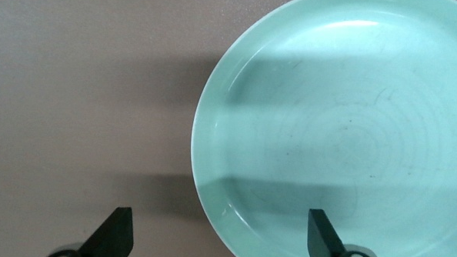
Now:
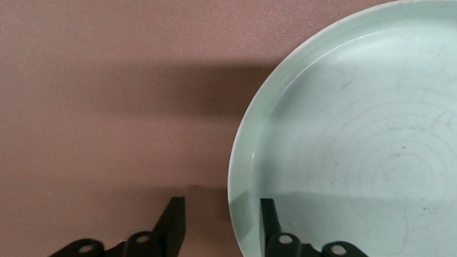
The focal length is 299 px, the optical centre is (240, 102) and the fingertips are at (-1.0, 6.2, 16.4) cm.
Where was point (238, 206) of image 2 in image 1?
[207, 190]
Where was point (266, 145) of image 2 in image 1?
[226, 125]
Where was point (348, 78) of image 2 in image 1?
[298, 58]
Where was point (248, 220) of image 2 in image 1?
[219, 202]
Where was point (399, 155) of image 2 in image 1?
[346, 128]
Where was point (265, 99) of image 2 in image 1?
[222, 80]
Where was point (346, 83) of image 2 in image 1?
[296, 63]
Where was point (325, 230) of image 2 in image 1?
[284, 198]
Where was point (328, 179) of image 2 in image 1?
[284, 151]
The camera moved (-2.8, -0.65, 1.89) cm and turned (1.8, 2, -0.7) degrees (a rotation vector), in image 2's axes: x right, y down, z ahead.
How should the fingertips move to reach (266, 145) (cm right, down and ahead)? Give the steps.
In image 1: (226, 125)
Lens distortion: small
With the camera's turn undone = (226, 125) rotated by (-1.8, -2, 0.7) degrees = (215, 134)
Parallax in x = 215 − 266 = -51 px
Pixels from centre = 215 − 240 = -25 px
Depth = (focal length × move right − pixels from centre × move ahead) / parallax = (299 × (-2.8) − (-25) × 1.89) / (-51) = (-837.2 − (-47.25)) / (-51) = -789.95 / (-51) = 15.5 cm
Right of the camera = (x − centre x) × depth / focal length = (266 − 240) × 15.5 / 299 = 1.3 cm
Down from the camera = (y − centre y) × depth / focal length = (145 − 102) × 15.5 / 299 = 2.2 cm
Offset = (right, down, depth) − fingertips = (1.3, 2.2, 15.5) − (-1.0, 6.2, 16.4) = (2.3, -4.0, -0.9) cm
Would closing now pinch that exact spot? no
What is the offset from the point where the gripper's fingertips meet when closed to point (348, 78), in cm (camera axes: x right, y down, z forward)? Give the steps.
In image 1: (298, 58)
Lens distortion: small
With the camera's turn undone = (298, 58) rotated by (-1.8, -2, 0.7) degrees = (287, 68)
Parallax in x = 287 − 348 = -61 px
Pixels from centre = 287 − 240 = 47 px
Depth = (focal length × move right − pixels from centre × move ahead) / parallax = (299 × (-2.8) − 47 × 1.89) / (-61) = (-837.2 − 88.83) / (-61) = -926.03 / (-61) = 15.2 cm
Right of the camera = (x − centre x) × depth / focal length = (348 − 240) × 15.2 / 299 = 5.5 cm
Down from the camera = (y − centre y) × depth / focal length = (78 − 102) × 15.2 / 299 = -1.2 cm
Offset = (right, down, depth) − fingertips = (5.5, -1.2, 15.2) − (-1.0, 6.2, 16.4) = (6.5, -7.4, -1.2) cm
Would closing now pinch that exact spot? no
